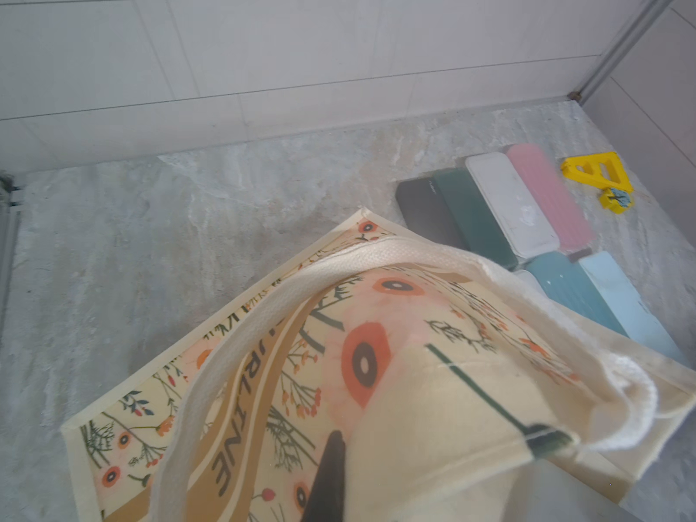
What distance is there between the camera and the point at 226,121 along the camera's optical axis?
512mm

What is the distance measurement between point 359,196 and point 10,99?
49.5 centimetres

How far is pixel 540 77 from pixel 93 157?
870 millimetres

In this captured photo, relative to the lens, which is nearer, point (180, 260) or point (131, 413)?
point (131, 413)

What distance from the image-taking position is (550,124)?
642 millimetres

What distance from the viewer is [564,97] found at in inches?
27.62

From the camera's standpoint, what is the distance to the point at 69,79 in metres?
0.405

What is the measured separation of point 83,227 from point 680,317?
0.943 m

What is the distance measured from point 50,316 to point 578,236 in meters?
0.785

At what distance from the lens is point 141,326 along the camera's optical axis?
1.241 ft

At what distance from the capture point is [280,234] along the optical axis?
457 millimetres

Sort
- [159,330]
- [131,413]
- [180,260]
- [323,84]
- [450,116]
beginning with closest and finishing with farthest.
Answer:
1. [131,413]
2. [159,330]
3. [180,260]
4. [323,84]
5. [450,116]

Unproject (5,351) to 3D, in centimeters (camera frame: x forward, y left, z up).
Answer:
(35.0, 41.6, -10.3)

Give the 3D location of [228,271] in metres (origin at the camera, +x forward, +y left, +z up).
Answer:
(0.423, 0.173, -0.015)

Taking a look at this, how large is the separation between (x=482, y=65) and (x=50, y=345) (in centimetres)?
80.4

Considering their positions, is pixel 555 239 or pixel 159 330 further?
pixel 555 239

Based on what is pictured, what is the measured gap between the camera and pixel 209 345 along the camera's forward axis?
0.373 metres

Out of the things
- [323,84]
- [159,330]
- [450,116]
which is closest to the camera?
[159,330]

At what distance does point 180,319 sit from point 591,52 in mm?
906

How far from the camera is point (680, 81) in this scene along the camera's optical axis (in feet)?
1.948

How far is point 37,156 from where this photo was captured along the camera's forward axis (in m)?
0.465

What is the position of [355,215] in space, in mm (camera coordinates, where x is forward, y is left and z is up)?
(478, -12, 68)

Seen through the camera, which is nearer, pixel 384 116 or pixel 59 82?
pixel 59 82
